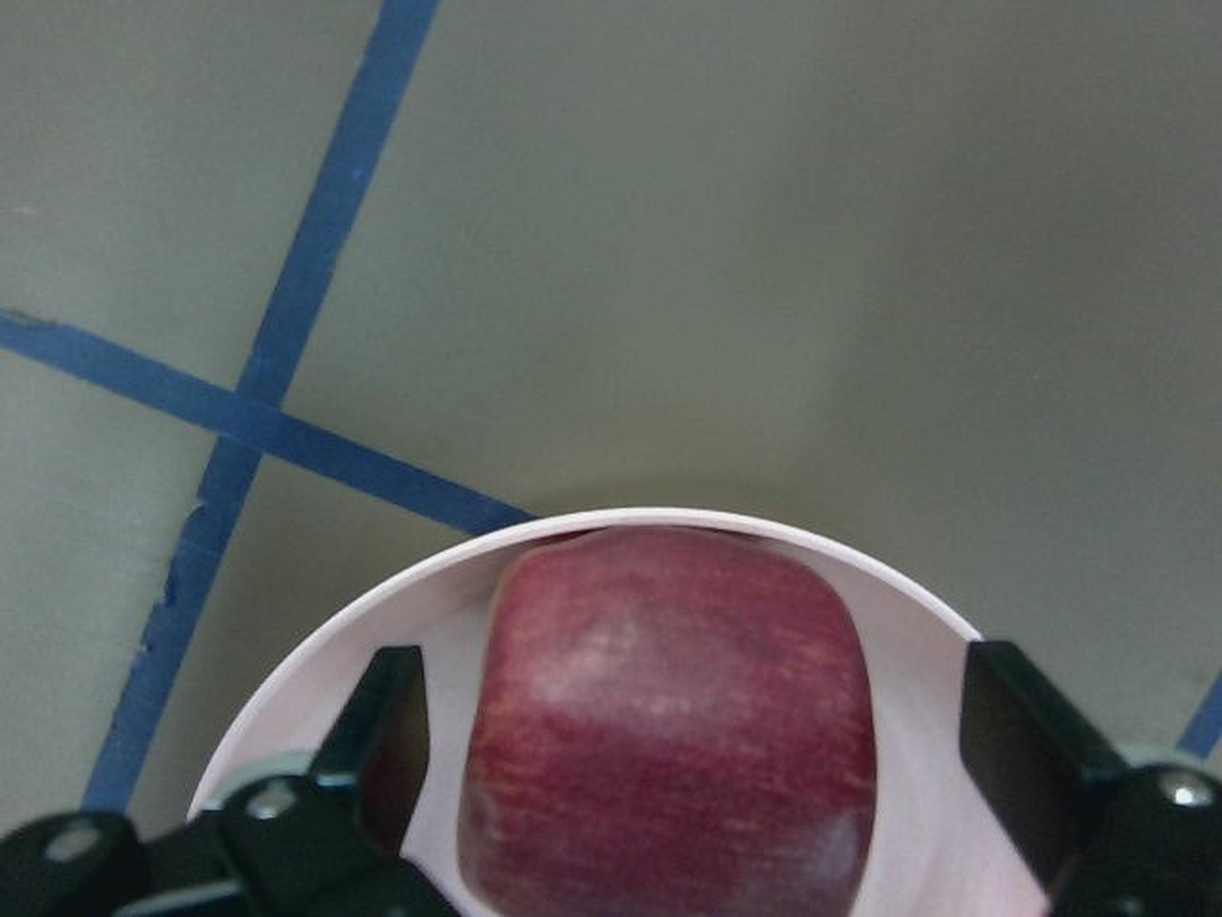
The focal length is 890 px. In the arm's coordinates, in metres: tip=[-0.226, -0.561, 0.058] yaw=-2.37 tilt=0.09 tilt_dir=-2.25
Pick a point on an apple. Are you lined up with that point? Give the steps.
Apple: pixel (673, 753)
Going straight down, the gripper lands at: (690, 672)
Error right in the image ≈ -0.007 m
Error up in the image ≈ 0.001 m
Image right, in the arm's axes = (cos(yaw), sin(yaw)) = (cos(-2.37), sin(-2.37)) = (-0.717, -0.697)
Image up, in the arm's axes = (-sin(yaw), cos(yaw)) = (0.697, -0.717)
Move = error right × image right + error up × image up = -0.007 × (-0.717, -0.697) + 0.001 × (0.697, -0.717) = (0.006, 0.004) m
Goal = tip + move = (-0.226, -0.561) + (0.006, 0.004) = (-0.220, -0.557) m
Length of the move = √(0.006² + 0.004²) = 0.007 m
Lined up (within 0.02 m)? 0.007 < 0.02, so yes
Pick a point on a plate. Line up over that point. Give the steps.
Plate: pixel (944, 858)
Going straight down, the gripper lands at: (690, 672)
Error right in the image ≈ 0.065 m
Error up in the image ≈ -0.068 m
Image right, in the arm's axes = (cos(yaw), sin(yaw)) = (cos(-2.37), sin(-2.37)) = (-0.717, -0.697)
Image up, in the arm's axes = (-sin(yaw), cos(yaw)) = (0.697, -0.717)
Move = error right × image right + error up × image up = 0.065 × (-0.717, -0.697) + (-0.068) × (0.697, -0.717) = (-0.094, 0.003) m
Goal = tip + move = (-0.226, -0.561) + (-0.094, 0.003) = (-0.320, -0.558) m
Length of the move = √((-0.094)² + 0.003²) = 0.094 m
Lined up already (within 0.02 m)? 0.094 ≥ 0.02, so no
